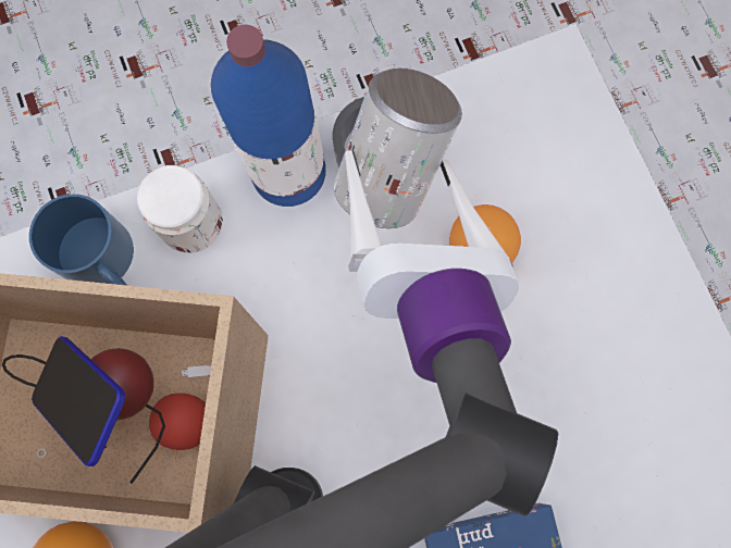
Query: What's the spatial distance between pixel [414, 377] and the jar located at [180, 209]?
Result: approximately 312 millimeters
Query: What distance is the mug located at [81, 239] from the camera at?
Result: approximately 997 millimeters
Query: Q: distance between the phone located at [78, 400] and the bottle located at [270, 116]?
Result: approximately 302 millimeters
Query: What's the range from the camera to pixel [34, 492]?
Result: approximately 872 millimeters
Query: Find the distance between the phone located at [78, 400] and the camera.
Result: approximately 765 millimeters
